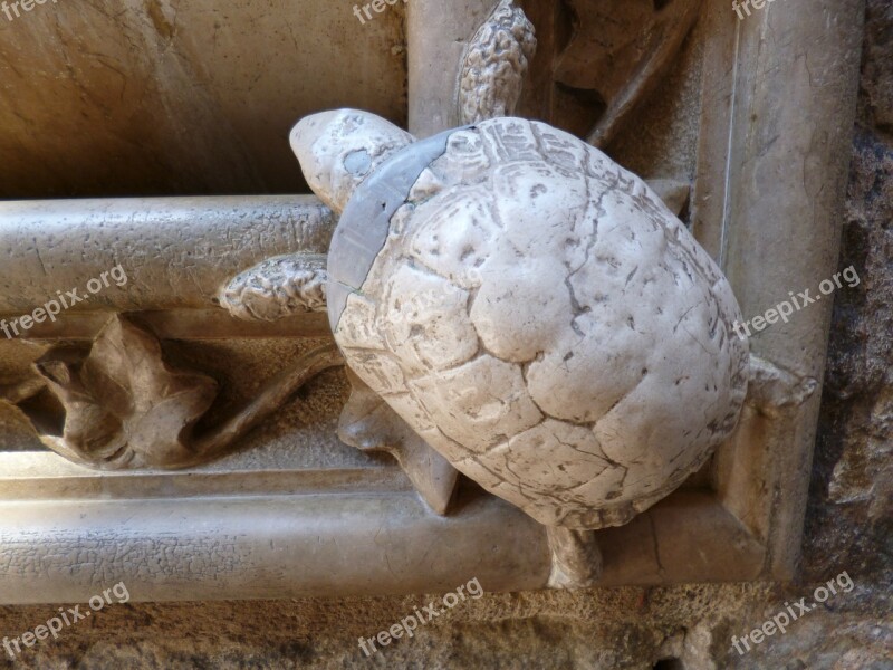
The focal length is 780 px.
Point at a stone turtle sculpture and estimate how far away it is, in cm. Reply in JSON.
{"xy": [526, 310], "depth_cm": 27.7}
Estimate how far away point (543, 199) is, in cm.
28.7
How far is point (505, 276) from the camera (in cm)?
27.8
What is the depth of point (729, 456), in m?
0.413
